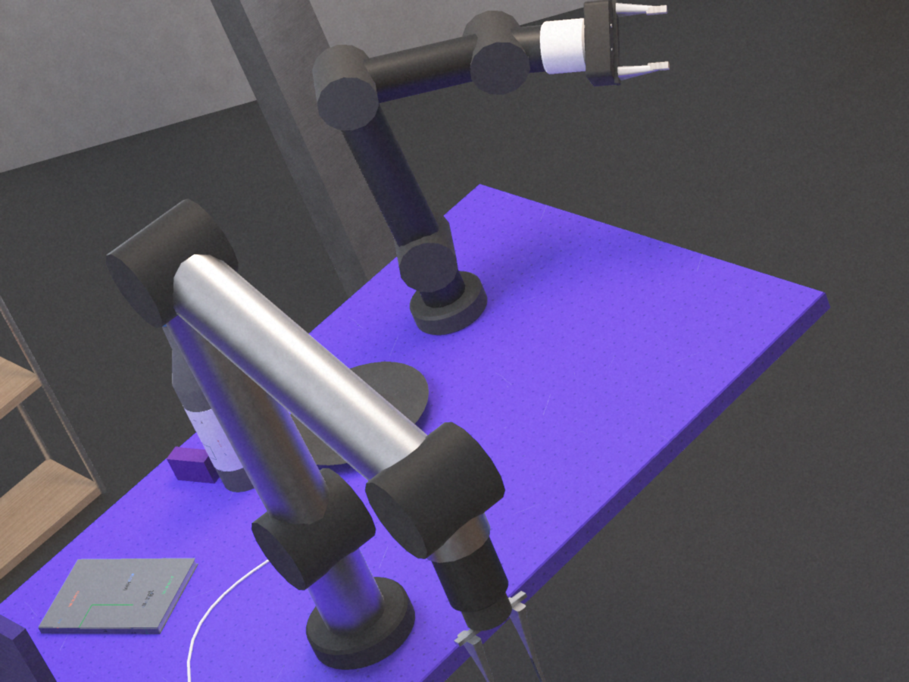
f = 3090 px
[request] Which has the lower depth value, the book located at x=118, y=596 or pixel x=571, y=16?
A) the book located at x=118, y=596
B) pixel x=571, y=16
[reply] A
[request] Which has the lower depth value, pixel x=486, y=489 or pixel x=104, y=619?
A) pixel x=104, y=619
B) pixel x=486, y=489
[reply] B
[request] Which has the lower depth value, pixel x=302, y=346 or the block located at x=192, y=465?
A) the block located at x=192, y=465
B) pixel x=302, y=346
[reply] B
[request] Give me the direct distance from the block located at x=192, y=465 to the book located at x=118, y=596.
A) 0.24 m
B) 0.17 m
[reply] A
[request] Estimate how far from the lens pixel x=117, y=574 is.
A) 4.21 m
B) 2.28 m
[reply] A
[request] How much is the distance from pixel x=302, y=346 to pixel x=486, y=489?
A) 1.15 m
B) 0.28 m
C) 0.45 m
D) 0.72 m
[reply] B
